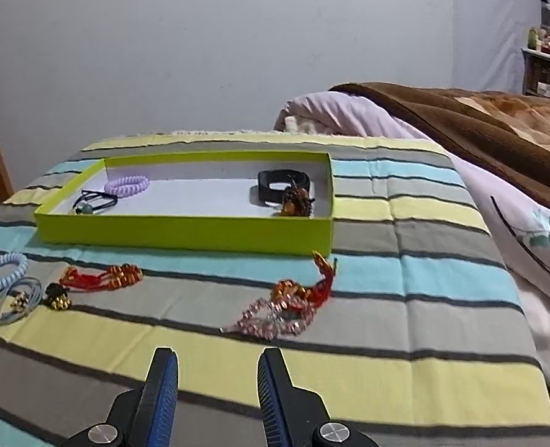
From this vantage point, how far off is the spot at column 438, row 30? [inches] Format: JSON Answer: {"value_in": 63.3}
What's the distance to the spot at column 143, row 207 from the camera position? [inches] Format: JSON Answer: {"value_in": 15.2}
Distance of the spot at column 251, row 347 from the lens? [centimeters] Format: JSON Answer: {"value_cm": 22.1}
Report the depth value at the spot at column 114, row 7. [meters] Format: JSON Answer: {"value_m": 1.131}
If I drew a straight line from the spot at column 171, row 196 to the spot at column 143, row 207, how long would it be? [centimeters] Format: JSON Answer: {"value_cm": 3.3}
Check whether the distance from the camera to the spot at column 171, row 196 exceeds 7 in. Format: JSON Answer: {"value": true}
